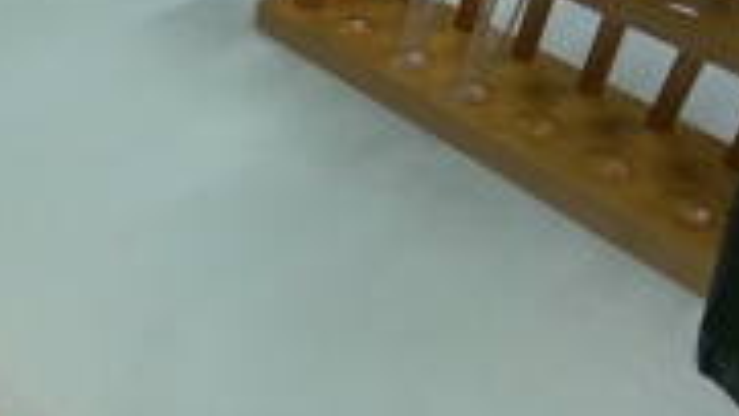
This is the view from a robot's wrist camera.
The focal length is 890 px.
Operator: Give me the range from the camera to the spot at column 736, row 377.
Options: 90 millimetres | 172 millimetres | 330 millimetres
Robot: 90 millimetres
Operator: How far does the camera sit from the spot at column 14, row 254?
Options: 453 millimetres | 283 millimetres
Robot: 283 millimetres
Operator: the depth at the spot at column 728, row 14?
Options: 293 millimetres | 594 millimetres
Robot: 293 millimetres
